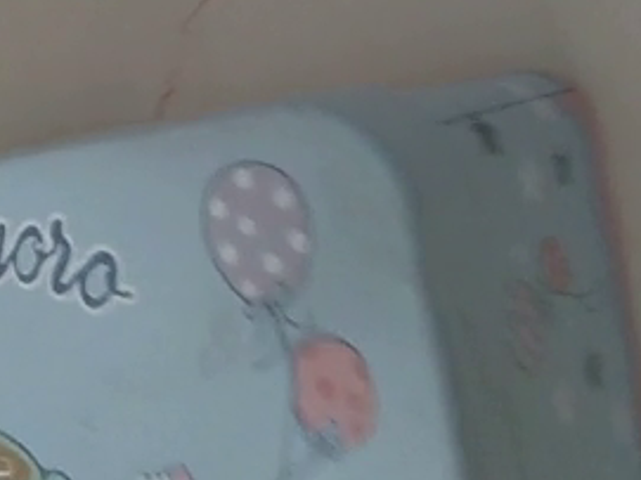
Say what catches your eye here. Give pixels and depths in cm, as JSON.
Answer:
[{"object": "lid", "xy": [152, 431], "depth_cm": 12.6}]

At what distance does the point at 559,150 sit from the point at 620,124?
19 millimetres

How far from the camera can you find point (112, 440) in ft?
0.429

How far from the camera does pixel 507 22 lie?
166 mm

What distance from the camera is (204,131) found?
111 millimetres

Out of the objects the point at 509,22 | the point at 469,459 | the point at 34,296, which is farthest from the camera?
the point at 509,22

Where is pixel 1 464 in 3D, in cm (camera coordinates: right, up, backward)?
(-5.0, -3.5, -14.6)

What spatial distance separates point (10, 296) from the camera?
13.6cm

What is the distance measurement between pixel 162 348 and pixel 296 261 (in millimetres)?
26

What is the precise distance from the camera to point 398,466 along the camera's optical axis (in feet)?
0.351

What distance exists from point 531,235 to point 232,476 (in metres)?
0.051

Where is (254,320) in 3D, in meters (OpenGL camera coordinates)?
(-0.008, -0.009, -0.113)

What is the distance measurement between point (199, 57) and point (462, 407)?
0.398 ft

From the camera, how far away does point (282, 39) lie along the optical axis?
191 mm

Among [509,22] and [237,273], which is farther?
[509,22]

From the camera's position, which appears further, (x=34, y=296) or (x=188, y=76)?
(x=188, y=76)

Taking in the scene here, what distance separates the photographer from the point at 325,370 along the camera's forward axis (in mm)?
109

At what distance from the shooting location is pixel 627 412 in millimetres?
158
